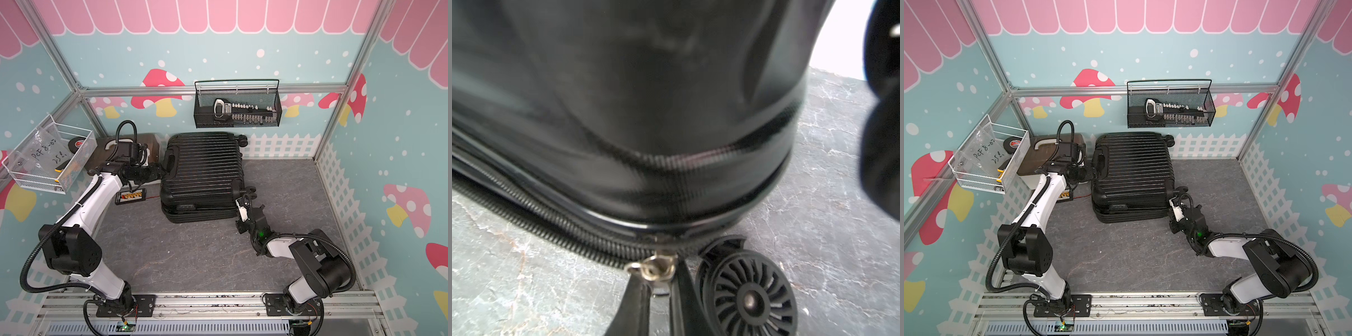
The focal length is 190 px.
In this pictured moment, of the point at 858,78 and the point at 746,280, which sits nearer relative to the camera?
the point at 746,280

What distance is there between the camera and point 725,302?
11.0 cm

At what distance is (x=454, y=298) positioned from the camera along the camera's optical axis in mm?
129

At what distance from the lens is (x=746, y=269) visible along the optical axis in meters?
0.12

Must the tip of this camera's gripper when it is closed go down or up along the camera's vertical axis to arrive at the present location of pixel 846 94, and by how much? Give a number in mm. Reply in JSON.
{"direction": "up", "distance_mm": 156}

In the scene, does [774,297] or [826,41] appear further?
[826,41]

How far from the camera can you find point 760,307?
11.3cm

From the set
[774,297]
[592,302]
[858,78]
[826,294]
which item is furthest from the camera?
[858,78]

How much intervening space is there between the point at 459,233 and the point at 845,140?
0.43m

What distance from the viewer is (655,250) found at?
0.09 metres

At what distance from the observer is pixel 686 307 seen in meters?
0.06

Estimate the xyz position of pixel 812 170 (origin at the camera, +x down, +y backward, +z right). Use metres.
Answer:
(0.002, -0.230, 0.154)

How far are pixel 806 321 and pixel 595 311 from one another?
157 millimetres

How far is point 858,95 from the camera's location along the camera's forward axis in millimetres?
318

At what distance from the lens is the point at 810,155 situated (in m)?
0.24

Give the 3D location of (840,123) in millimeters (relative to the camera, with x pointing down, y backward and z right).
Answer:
(-58, -278, 224)

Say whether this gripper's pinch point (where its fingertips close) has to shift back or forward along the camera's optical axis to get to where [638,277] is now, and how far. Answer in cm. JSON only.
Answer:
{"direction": "back", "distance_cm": 1.7}

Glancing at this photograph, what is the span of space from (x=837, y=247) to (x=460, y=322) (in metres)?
0.31

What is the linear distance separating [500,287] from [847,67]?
22.22 inches

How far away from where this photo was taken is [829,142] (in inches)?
10.09

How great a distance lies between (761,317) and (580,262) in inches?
5.26

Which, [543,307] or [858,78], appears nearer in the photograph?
[543,307]

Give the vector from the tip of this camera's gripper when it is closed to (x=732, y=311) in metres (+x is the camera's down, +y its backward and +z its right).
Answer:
(0.026, -0.014, 0.039)

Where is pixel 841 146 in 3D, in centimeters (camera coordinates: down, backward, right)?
(-2.6, -25.5, 20.6)

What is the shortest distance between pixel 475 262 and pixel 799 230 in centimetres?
28.4

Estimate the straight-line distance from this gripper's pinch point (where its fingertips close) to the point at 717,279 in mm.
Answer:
38

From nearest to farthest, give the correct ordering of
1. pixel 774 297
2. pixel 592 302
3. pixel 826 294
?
pixel 774 297, pixel 592 302, pixel 826 294
